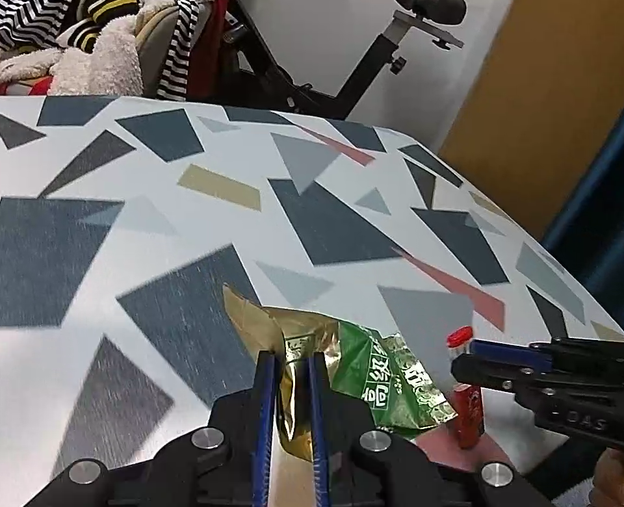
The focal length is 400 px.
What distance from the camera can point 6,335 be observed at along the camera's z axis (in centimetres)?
19.2

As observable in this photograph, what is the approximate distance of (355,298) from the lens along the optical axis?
0.332m

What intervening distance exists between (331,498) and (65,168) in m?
0.392

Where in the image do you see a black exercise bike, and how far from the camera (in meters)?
[382,42], 0.971 meters

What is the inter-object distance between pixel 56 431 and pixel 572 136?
2.886 feet

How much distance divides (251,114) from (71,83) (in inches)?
13.57

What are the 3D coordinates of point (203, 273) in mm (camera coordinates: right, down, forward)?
(-82, 15, 296)

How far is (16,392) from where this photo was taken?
0.170 meters

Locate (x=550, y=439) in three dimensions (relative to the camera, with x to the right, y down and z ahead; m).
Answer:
(0.211, 0.160, 0.277)

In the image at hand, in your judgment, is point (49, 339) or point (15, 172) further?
point (15, 172)

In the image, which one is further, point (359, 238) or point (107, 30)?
point (107, 30)

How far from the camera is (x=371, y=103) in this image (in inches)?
52.20

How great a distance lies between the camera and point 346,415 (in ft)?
0.287

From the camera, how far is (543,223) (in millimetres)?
764

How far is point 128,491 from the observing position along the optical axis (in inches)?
2.39

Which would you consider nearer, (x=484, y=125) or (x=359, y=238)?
(x=359, y=238)

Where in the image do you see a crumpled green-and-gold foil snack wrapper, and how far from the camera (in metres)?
[376,379], 0.151 metres

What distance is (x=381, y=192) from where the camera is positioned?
507 mm

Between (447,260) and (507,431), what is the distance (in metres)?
0.209
